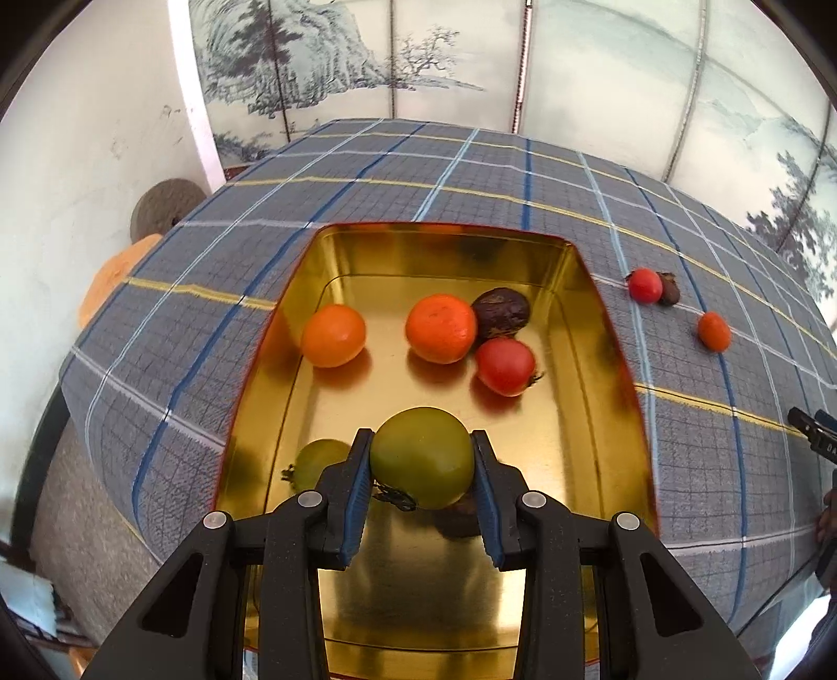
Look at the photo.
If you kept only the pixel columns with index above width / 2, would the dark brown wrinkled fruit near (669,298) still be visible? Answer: yes
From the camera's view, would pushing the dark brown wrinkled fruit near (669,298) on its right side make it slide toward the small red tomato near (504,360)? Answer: yes
